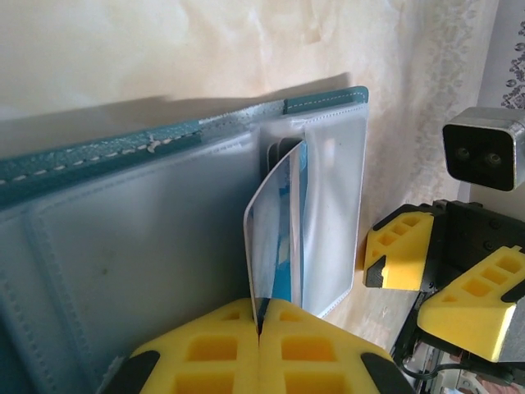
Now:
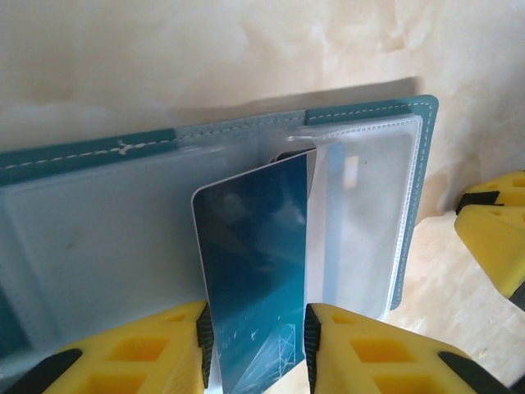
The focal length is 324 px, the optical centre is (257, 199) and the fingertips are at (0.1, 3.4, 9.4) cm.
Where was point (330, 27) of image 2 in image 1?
[263, 13]
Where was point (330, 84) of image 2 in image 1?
[267, 74]
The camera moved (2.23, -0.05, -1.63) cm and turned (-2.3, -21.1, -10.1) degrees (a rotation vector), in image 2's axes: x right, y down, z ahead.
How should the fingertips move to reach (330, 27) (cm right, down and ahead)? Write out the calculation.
Match in image 1: (263, 13)
Lens distortion: small
Corrected for the turn = (263, 13) rotated by (2.3, 21.1, 10.1) degrees = (430, -9)
Shift in x = 430 - 330 = 100 px
Pixels from centre = 430 - 257 = 173 px
Depth = (focal length * move right - pixels from centre * move ahead) / shift = (324 * 2.23 - 173 * (-1.63)) / 100 = (722.52 - (-281.99)) / 100 = 1004.51 / 100 = 10.0 cm
Right of the camera = (x - centre x) * depth / focal length = (330 - 257) * 10.0 / 324 = 2.3 cm
Down from the camera = (y - centre y) * depth / focal length = (27 - 199) * 10.0 / 324 = -5.3 cm
From the fingertips = (right, down, depth) - fingertips = (2.3, -5.3, 10.0) - (0.1, 3.4, 9.4) = (2.2, -8.7, 0.6) cm
Between the fingers? no
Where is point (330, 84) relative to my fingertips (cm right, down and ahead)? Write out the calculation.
Match in image 1: (267, 74)
Lens distortion: small
Corrected for the turn = (267, 74) rotated by (2.3, 21.1, 10.1) degrees = (421, 61)
Shift in x = 421 - 330 = 91 px
Pixels from centre = 421 - 257 = 164 px
Depth = (focal length * move right - pixels from centre * move ahead) / shift = (324 * 2.23 - 164 * (-1.63)) / 91 = (722.52 - (-267.32)) / 91 = 989.84 / 91 = 10.9 cm
Right of the camera = (x - centre x) * depth / focal length = (330 - 257) * 10.9 / 324 = 2.5 cm
Down from the camera = (y - centre y) * depth / focal length = (84 - 199) * 10.9 / 324 = -3.9 cm
From the fingertips = (right, down, depth) - fingertips = (2.5, -3.9, 10.9) - (0.1, 3.4, 9.4) = (2.4, -7.3, 1.5) cm
Between the fingers? no
